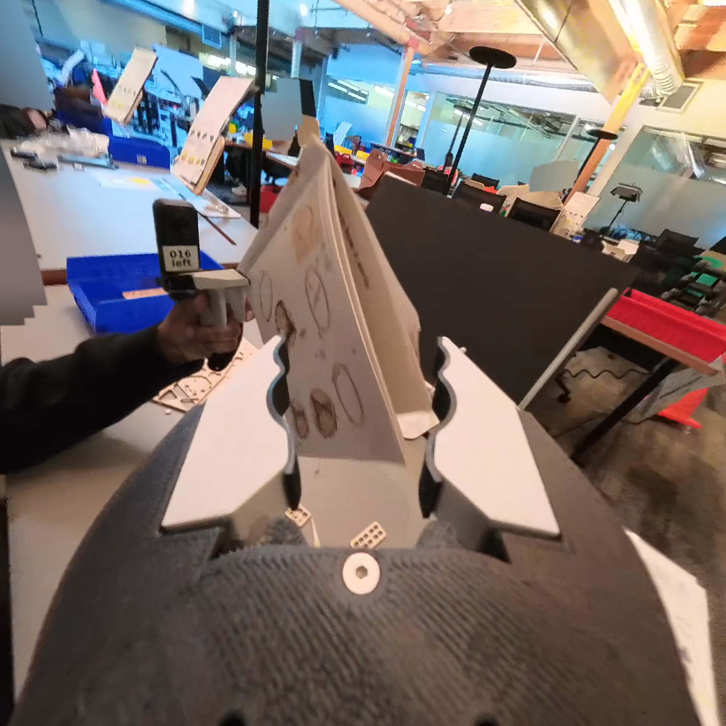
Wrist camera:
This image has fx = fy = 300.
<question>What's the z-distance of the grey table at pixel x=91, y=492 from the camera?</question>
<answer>approx. 40.5 cm</answer>
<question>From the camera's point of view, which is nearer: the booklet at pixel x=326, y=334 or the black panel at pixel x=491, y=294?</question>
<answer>the booklet</answer>
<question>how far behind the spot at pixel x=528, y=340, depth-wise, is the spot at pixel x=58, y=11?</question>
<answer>approx. 362.9 cm</answer>
